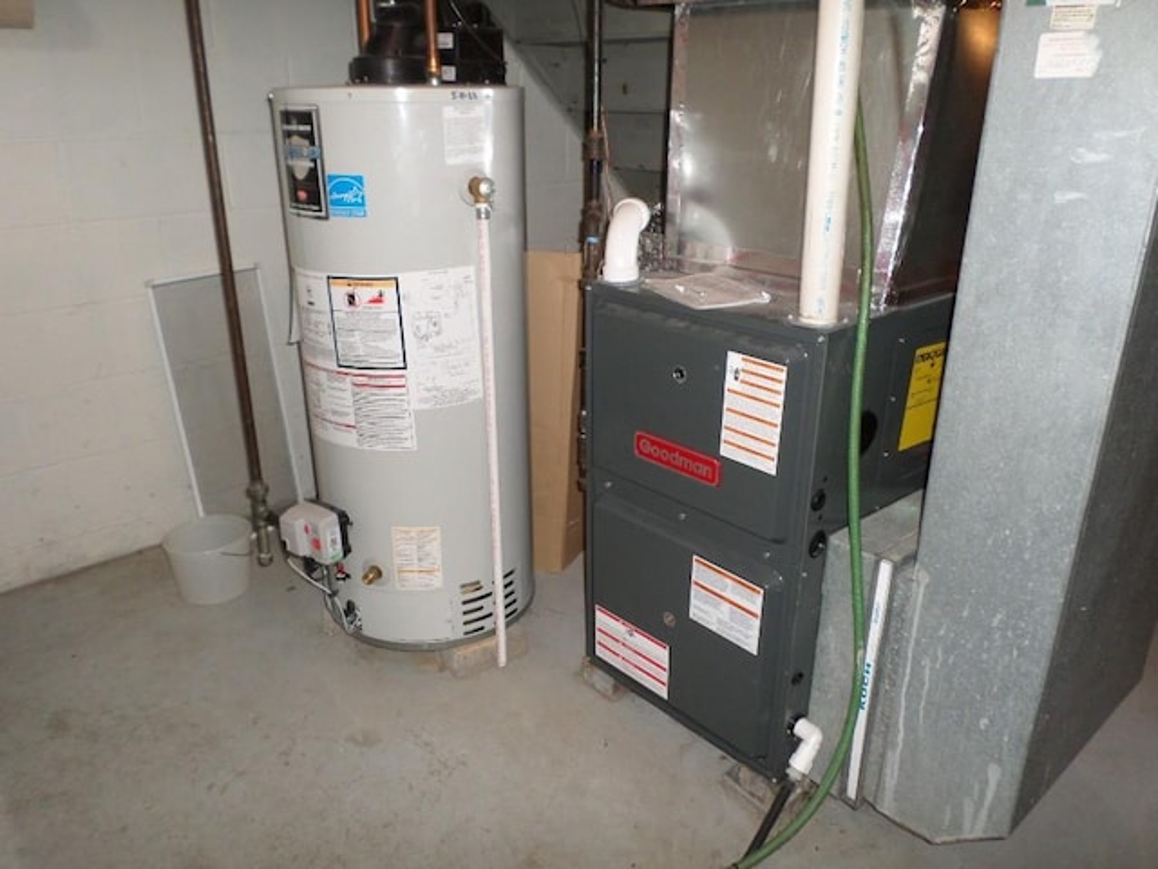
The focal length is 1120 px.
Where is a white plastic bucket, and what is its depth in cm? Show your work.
Pixel: (210, 558)
Endpoints: (201, 601), (218, 516)
Size in pixels = √((218 − 201)² + (601 − 516)²) = 87 px
Actual size ≈ 23.1 cm
Distance from the camera = focal length × actual size ÷ size in pixels = 1120 × 23.1 ÷ 87 = 297.4 cm
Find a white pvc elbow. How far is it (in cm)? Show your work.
Pixel: (625, 241)
Endpoints: (616, 283), (634, 200)
Size in pixels = √((634 − 616)² + (283 − 200)²) = 85 px
Actual size ≈ 16.9 cm
Distance from the camera = focal length × actual size ÷ size in pixels = 1120 × 16.9 ÷ 85 = 222.7 cm
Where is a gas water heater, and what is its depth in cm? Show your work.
Pixel: (408, 352)
Endpoints: (397, 85), (424, 645)
Size in pixels = √((424 − 397)² + (645 − 85)²) = 561 px
Actual size ≈ 123.8 cm
Distance from the camera = focal length × actual size ÷ size in pixels = 1120 × 123.8 ÷ 561 = 247.2 cm
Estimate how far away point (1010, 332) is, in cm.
183.7
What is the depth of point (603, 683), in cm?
262.9
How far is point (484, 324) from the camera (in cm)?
247.6
